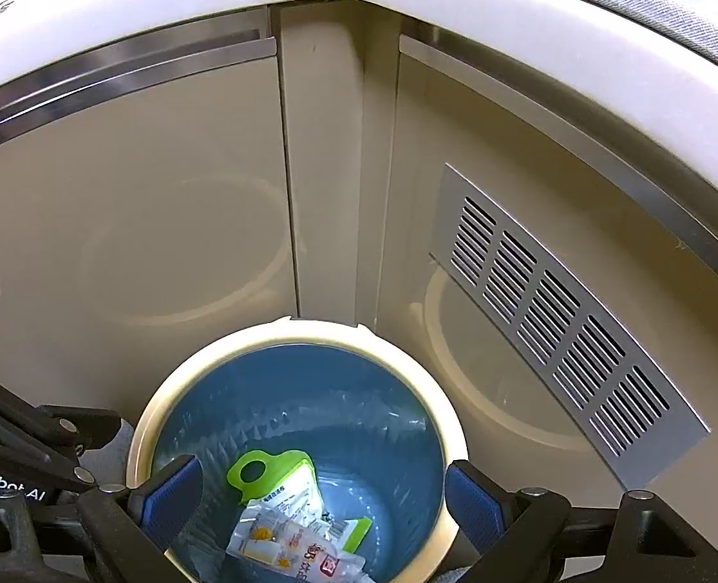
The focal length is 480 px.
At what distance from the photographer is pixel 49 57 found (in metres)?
0.20

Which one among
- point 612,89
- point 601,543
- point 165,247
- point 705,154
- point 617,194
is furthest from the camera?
point 165,247

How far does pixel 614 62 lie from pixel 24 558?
0.709 ft

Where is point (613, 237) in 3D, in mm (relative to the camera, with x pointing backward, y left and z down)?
(-203, -118, -28)

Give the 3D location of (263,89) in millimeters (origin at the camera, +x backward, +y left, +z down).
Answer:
(-303, 62, -137)

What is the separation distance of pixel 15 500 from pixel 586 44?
0.22m

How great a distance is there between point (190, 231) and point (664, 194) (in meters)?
0.31

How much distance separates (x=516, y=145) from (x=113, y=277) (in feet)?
0.95

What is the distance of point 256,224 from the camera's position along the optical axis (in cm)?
37.9

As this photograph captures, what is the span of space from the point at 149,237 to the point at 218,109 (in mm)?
107

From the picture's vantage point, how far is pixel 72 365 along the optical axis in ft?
1.16

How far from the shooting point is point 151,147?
0.28 metres

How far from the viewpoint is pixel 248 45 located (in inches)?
10.80

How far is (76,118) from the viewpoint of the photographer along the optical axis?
240 millimetres

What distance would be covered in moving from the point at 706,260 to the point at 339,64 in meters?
0.27

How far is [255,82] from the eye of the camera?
0.972 ft

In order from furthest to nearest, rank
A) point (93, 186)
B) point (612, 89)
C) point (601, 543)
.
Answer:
point (93, 186)
point (612, 89)
point (601, 543)

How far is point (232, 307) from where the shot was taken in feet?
1.40

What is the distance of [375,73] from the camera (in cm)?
32.6

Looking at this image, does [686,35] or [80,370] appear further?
[80,370]

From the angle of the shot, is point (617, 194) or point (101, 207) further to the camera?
point (101, 207)

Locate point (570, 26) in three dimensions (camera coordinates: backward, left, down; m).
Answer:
(-0.160, -0.085, -0.108)

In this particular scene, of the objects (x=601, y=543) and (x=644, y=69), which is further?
(x=644, y=69)
